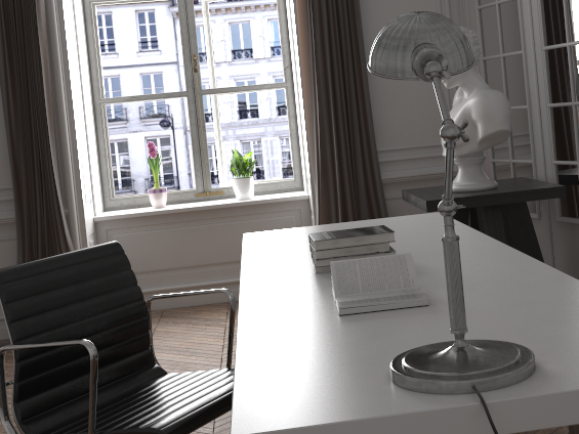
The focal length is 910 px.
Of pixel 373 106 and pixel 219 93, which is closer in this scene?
pixel 373 106

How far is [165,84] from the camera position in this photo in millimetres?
9431

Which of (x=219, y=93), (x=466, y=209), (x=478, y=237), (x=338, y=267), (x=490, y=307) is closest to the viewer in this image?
(x=490, y=307)

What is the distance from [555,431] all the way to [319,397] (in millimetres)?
2008

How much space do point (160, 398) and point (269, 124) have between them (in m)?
7.16

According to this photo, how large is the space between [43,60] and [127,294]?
11.2 ft

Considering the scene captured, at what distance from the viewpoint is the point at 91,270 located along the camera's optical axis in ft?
8.87

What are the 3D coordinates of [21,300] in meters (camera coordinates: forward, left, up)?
(2.49, 0.70, -0.22)

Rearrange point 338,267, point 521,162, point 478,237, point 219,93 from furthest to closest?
point 219,93 > point 521,162 > point 478,237 > point 338,267

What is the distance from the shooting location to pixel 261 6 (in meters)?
9.39

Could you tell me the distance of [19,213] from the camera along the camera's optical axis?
231 inches

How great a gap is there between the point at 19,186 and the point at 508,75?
3.15 meters

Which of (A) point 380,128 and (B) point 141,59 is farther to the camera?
(B) point 141,59

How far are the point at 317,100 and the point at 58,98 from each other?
1648mm

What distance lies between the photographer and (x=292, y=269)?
301 cm

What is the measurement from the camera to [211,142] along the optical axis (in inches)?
376

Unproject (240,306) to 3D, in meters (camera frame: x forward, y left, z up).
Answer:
(2.52, 0.13, -0.24)

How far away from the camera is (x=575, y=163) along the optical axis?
496 cm

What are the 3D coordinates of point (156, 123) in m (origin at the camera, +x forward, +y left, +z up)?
(9.46, 1.37, 0.98)

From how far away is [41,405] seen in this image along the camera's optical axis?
2496 millimetres

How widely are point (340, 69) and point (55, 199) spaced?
2.00 metres

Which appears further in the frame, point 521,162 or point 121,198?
point 121,198

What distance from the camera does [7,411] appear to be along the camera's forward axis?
244cm
